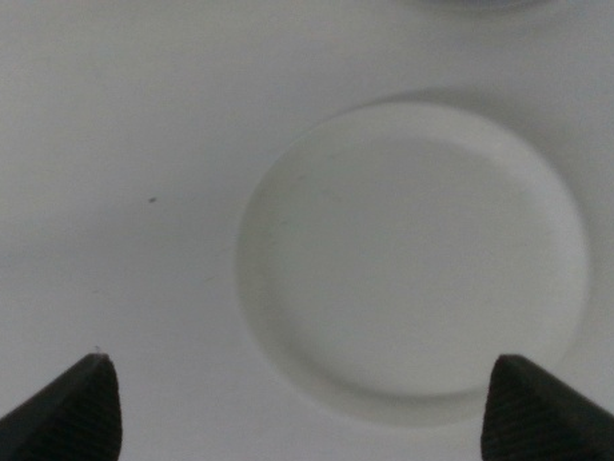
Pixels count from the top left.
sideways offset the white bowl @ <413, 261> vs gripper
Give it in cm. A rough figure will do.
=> right: 7 centimetres
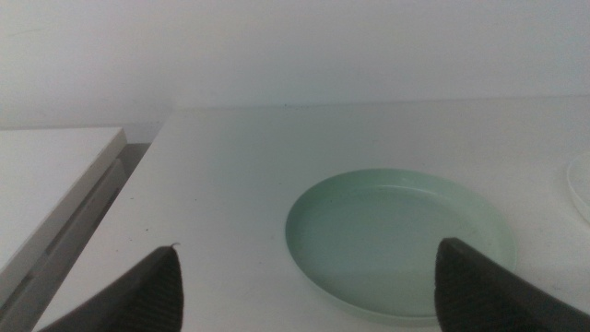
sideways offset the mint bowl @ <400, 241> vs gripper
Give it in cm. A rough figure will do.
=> right: 9 centimetres
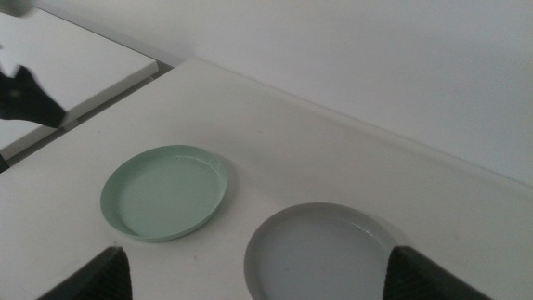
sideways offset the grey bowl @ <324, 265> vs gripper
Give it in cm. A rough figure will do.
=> right: 10 centimetres
